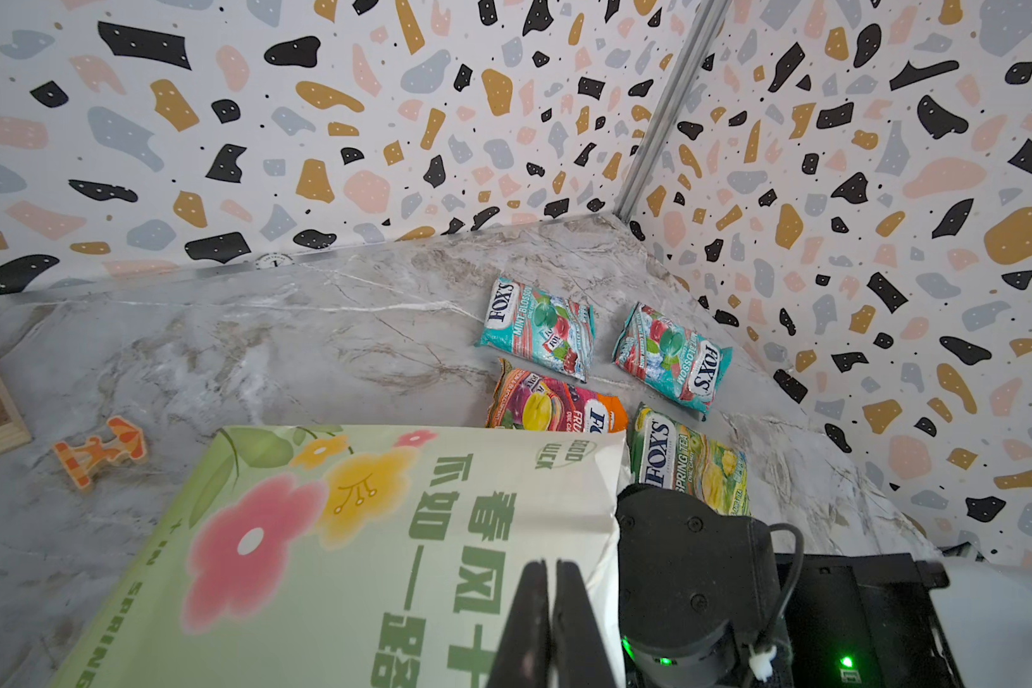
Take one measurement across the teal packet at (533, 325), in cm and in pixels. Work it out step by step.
Physical size: about 14.1 cm
Endpoints: (486, 310), (592, 345)
Size in pixels = sqrt((592 - 486)^2 + (345 - 310)^2) = 112 px
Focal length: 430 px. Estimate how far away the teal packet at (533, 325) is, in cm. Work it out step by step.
Depth = focal length * physical size / size in pixels = 430 * 14.1 / 112 = 54.1 cm
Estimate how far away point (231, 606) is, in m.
0.176
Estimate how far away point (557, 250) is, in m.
0.700
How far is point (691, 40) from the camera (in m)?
0.676
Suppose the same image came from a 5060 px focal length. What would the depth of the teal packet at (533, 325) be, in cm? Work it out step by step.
Depth = focal length * physical size / size in pixels = 5060 * 14.1 / 112 = 637.0 cm
